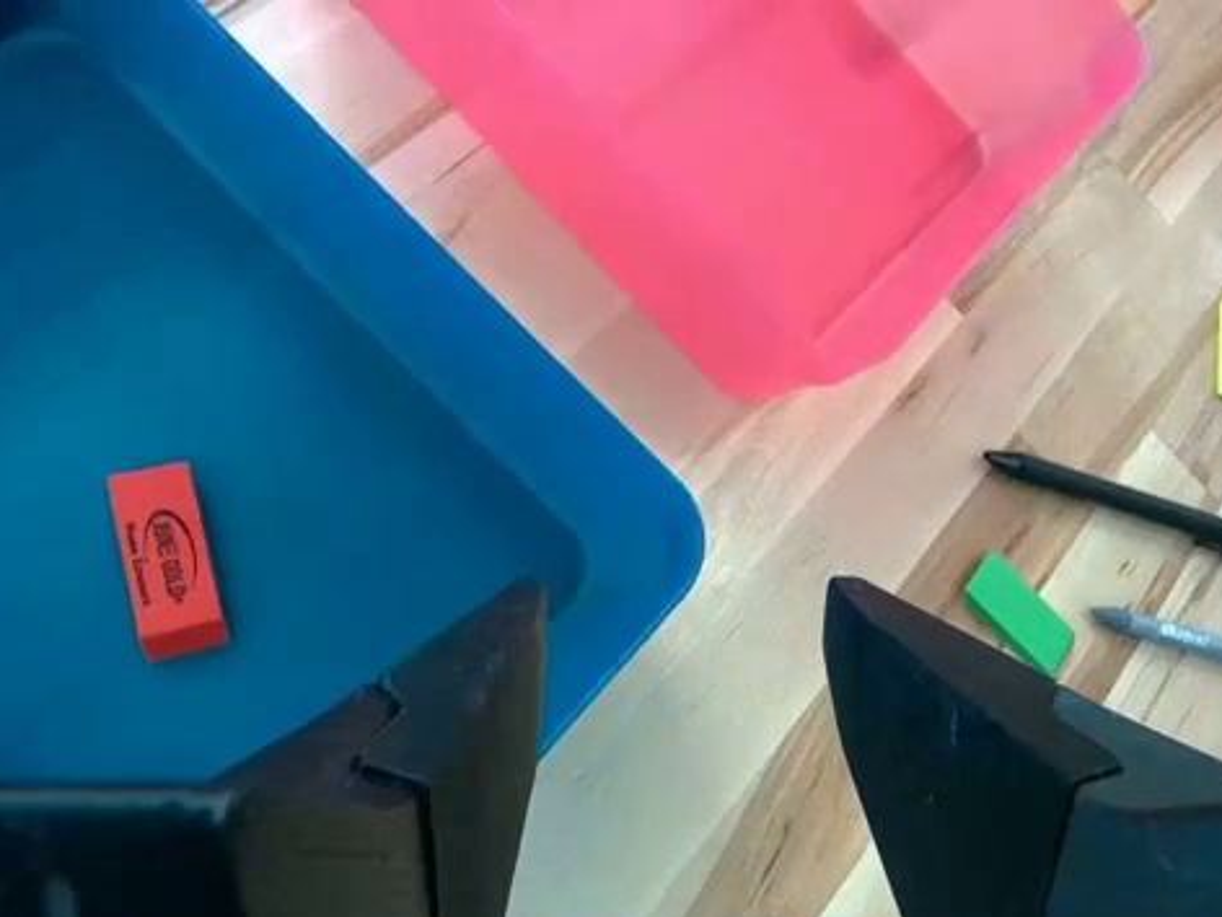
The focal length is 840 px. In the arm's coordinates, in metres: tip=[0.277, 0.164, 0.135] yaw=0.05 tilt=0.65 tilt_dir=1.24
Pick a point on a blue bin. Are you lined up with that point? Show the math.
Blue bin: at (257, 338)
Going straight down, the gripper lands at: (523, 659)
Error right in the picture: about -0.082 m
Error up in the picture: about 0.092 m
Picture right, in the arm's axes = (cos(yaw), sin(yaw)) = (cos(0.05), sin(0.05)) = (0.999, 0.050)
Picture up, in the arm's axes = (-sin(yaw), cos(yaw)) = (-0.050, 0.999)
Move = error right * picture right + error up * picture up = -0.082 * (0.999, 0.050) + 0.092 * (-0.050, 0.999) = (-0.087, 0.088) m
Goal = tip + move = (0.277, 0.164) + (-0.087, 0.088) = (0.190, 0.252) m
Distance to move = sqrt((-0.087)^2 + 0.088^2) = 0.124 m
Lined up (within 0.02 m)? 0.124 >= 0.02, so no
